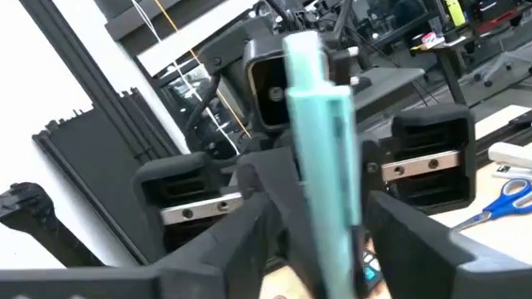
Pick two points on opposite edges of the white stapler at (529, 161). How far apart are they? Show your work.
Physical span ~ 4.8 cm
Opposite edges: (527, 179), (531, 151)
Span in pixels = sqrt((531 - 527)**2 + (179 - 151)**2) = 28 px
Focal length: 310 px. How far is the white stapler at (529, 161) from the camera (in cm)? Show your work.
Depth = focal length * physical span / span in pixels = 310 * 4.8 / 28 = 53.1 cm
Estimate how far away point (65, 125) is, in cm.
267.9
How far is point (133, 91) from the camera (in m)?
3.286
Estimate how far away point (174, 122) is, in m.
3.606
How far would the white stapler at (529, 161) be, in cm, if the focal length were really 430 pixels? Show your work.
Depth = focal length * physical span / span in pixels = 430 * 4.8 / 28 = 73.7 cm
